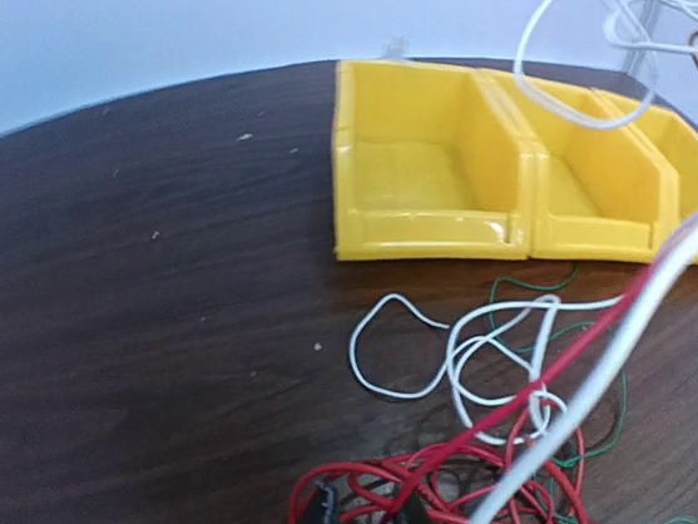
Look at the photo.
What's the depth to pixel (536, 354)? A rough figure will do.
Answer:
23 centimeters
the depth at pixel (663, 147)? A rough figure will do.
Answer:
36 centimeters
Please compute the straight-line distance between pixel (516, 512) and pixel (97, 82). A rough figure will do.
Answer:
62 centimeters
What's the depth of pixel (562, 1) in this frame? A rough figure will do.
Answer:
57 centimeters
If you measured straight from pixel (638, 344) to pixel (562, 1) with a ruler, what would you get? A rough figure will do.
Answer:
62 centimeters
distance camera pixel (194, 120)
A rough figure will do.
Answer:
41 centimeters
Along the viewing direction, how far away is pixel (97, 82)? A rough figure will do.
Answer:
46 centimeters
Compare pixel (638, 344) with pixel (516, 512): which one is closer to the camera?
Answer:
pixel (516, 512)
